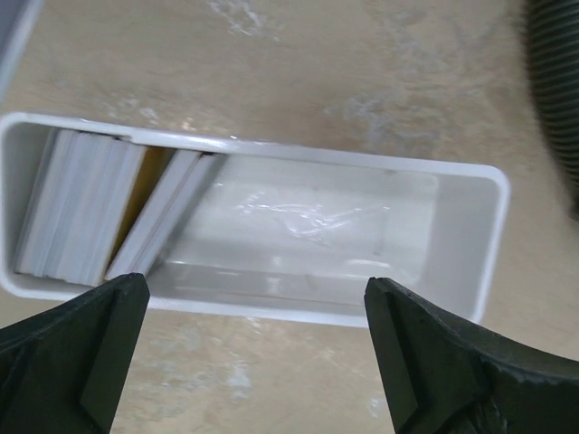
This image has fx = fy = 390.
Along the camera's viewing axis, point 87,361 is 9.9 centimeters out.
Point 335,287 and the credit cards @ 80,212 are 17.0 centimeters apart.
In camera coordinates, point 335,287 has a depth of 27.8 centimeters.
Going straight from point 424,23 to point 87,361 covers 26.4 centimeters.
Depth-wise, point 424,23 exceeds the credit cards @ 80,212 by 5.2 centimeters.
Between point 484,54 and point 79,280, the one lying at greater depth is point 484,54.
